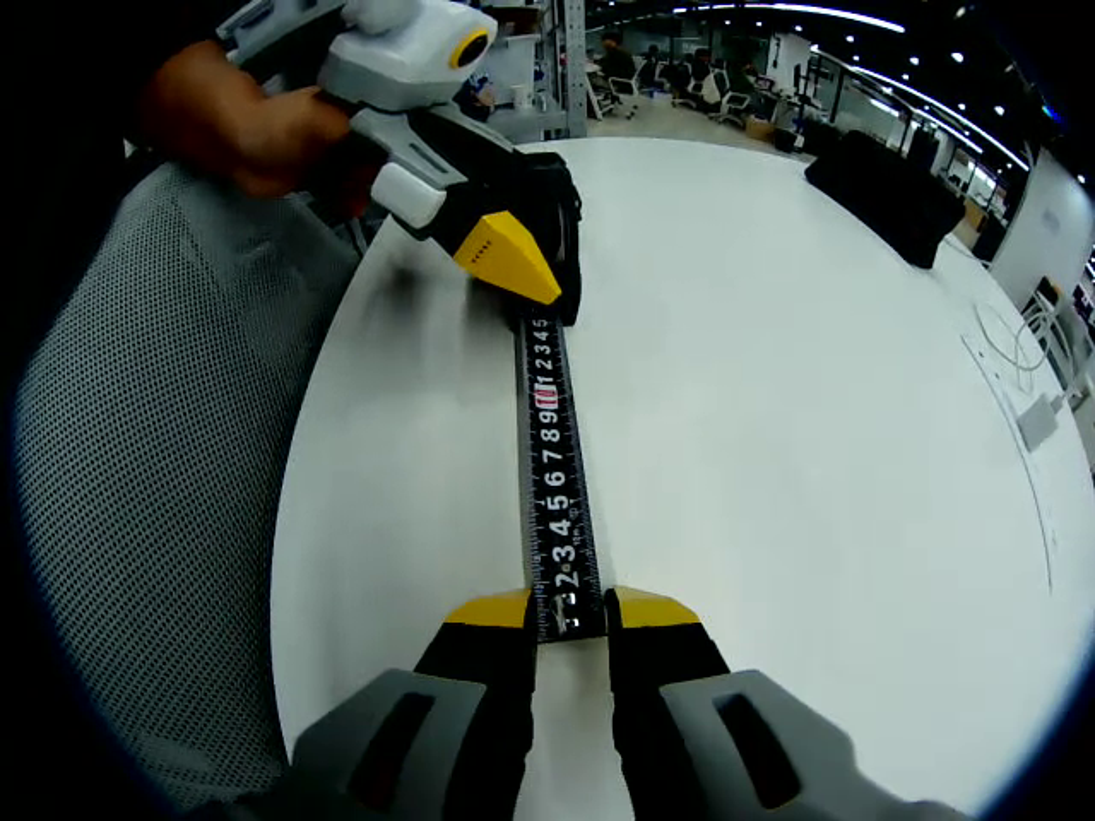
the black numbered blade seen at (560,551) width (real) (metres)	0.02
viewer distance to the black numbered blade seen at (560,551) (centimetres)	12
